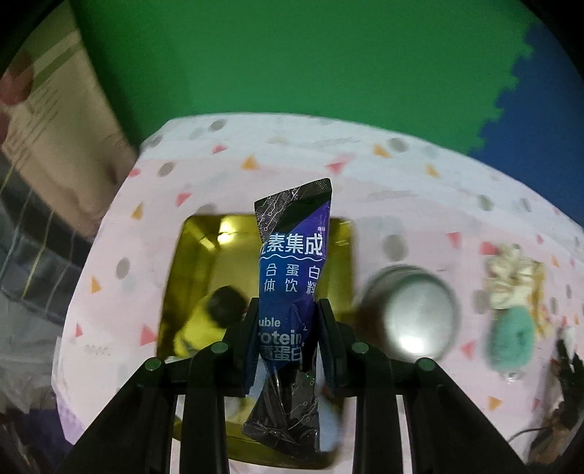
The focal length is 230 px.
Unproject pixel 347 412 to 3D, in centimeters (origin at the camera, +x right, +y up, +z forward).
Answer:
(5.7, -16.3, 17.5)

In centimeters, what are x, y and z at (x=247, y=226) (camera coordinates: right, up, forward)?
(-4.5, 2.2, 23.4)

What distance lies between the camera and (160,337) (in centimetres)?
17.5

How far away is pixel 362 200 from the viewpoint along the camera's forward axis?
264mm

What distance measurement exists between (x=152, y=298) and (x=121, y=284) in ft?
0.22

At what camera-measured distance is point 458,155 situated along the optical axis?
0.28 metres

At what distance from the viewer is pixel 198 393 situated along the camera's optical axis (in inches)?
2.03

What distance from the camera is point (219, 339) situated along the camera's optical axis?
181 millimetres

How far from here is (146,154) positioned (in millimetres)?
346

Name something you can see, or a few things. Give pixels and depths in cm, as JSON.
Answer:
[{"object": "blue-and-black protein drink sachet", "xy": [292, 262], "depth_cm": 10.7}, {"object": "round steel cup", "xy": [412, 314], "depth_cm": 17.0}, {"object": "shiny gold square tin", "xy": [198, 255], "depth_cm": 24.3}]

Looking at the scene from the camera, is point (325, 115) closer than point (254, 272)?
No

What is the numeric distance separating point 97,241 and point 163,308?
0.789 feet

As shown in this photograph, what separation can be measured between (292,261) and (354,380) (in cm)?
6.1

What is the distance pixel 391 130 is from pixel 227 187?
11.02 inches

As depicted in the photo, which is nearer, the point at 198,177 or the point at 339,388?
the point at 339,388

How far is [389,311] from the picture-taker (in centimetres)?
17.5

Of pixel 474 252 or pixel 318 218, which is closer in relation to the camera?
pixel 318 218

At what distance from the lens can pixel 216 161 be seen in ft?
1.02
